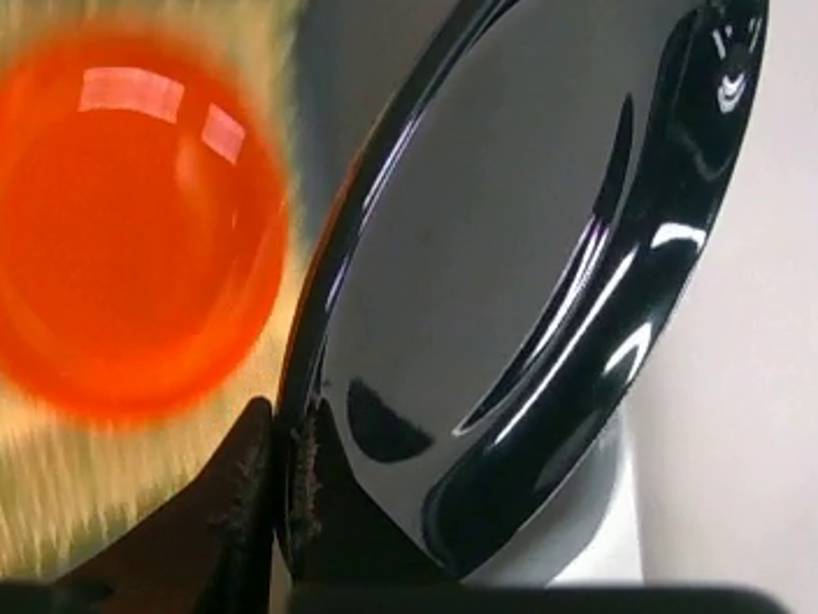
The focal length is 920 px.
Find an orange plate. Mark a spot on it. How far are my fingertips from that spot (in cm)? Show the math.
Where the fingertips would meet: pixel (288, 408), depth ≈ 14.9 cm
Orange plate: pixel (117, 217), depth ≈ 34.4 cm
Forward = object depth - fingertip depth = 34.4 - 14.9 = 19.5 cm
Right of the fingertips ≈ -7.2 cm
Down from the fingertips ≈ -5.0 cm
Straight-line distance = √(forward² + right² + down²) = √(19.5² + (-7.2)² + (-5.0)²) = 21.4 cm
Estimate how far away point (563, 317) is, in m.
0.218
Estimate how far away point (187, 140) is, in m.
0.359
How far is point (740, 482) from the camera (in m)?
0.702
